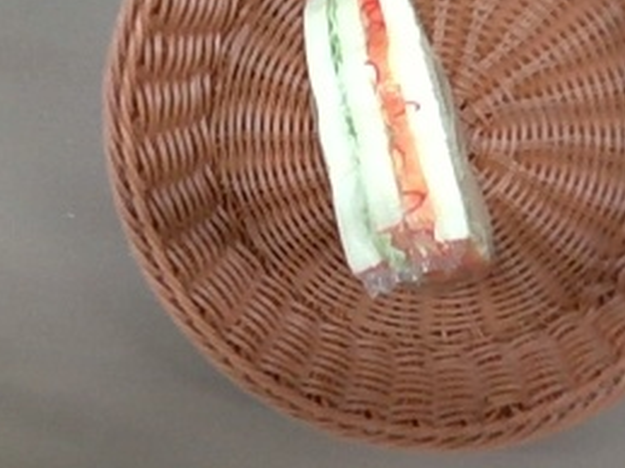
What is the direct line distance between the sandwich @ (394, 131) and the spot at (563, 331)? about 15cm
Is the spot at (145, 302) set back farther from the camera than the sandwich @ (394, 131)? yes
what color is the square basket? reddish brown, but it's round
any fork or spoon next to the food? no, no cutlery in view
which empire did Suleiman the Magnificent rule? He ruled the Ottoman Empire.
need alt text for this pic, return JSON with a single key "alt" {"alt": "A wrapped sandwich with green and orange-red fillings in a woven basket on a grey surface"}
